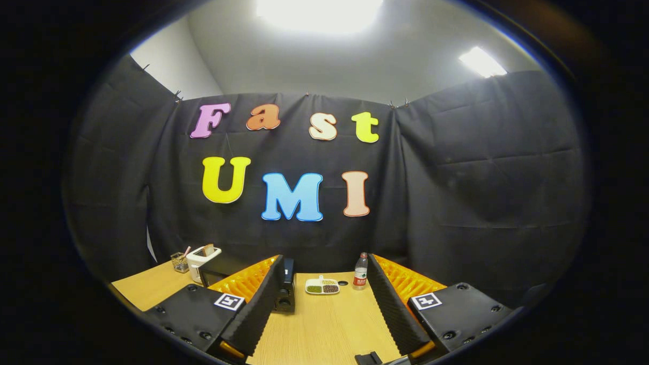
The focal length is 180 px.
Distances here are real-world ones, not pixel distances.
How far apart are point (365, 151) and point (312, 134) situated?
1.241ft

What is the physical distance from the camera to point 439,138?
84.4cm

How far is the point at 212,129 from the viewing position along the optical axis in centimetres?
99.3

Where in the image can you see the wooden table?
[325,332]

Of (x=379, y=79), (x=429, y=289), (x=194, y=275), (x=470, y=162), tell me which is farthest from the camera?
(x=379, y=79)

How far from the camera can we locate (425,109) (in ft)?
3.231

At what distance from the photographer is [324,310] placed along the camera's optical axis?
476mm

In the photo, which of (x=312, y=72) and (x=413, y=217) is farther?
(x=312, y=72)

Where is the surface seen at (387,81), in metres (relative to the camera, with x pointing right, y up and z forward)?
(0.902, 1.698, 2.048)

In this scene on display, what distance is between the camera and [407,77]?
6.182ft

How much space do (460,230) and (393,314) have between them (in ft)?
2.758

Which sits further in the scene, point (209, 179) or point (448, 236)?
point (209, 179)

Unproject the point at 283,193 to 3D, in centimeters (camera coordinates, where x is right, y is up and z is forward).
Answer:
(-23.4, -7.1, 98.9)

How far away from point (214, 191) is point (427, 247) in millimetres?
1257

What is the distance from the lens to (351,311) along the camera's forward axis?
1.523ft

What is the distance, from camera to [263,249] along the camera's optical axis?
89.3 centimetres

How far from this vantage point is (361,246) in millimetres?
999

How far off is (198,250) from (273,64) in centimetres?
270.3
